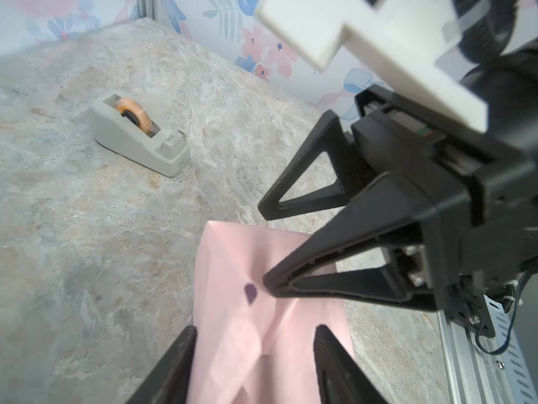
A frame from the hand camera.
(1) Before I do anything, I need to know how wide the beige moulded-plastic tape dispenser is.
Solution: 2.4 inches
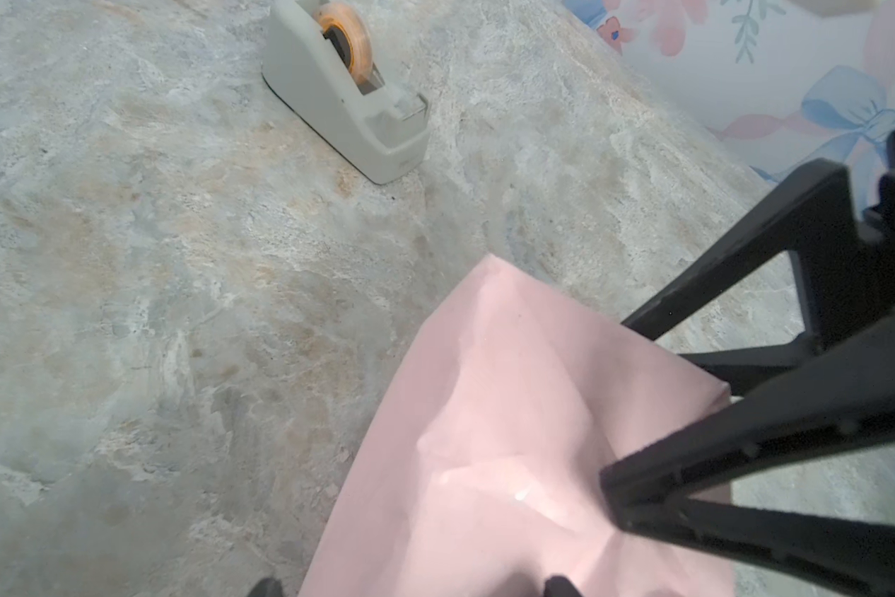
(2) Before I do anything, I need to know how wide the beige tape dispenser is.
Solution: 2.3 inches
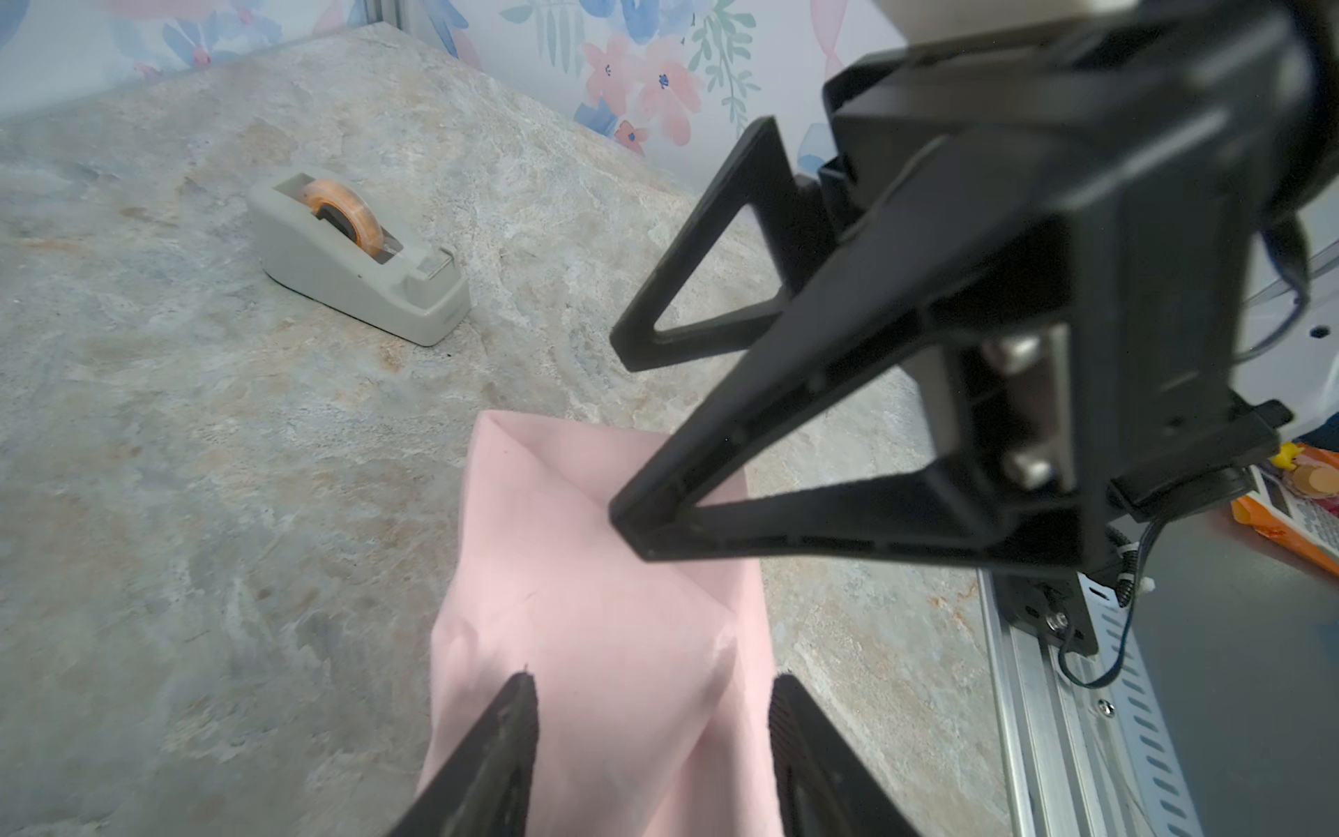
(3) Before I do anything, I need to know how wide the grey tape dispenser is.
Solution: 2.7 inches
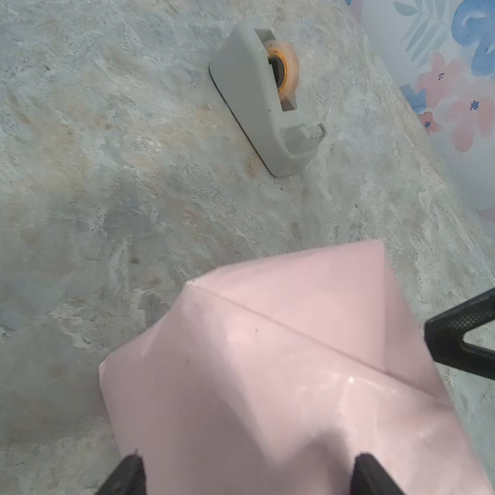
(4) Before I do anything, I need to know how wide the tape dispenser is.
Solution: 2.5 inches
